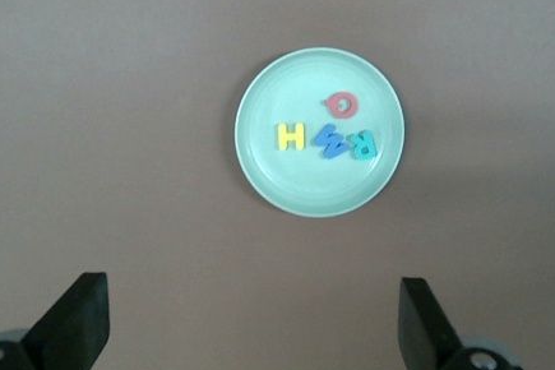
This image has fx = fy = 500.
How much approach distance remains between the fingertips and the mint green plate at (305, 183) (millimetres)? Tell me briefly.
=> That'd be 437 millimeters.
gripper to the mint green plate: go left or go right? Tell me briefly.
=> Right!
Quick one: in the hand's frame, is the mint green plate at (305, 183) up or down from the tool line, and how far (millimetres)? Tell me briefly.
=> Move the gripper 59 millimeters down.
